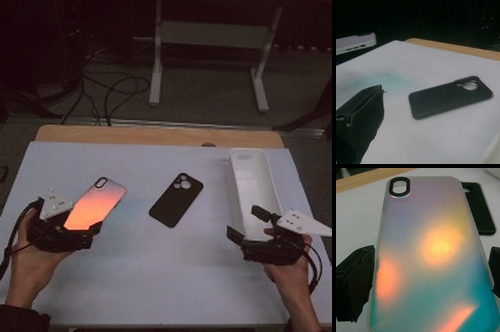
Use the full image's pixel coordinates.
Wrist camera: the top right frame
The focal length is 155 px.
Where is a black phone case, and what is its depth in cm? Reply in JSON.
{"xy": [449, 97], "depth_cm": 30.9}
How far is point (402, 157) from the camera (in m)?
0.227
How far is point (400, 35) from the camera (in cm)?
147.8
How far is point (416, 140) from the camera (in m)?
0.247
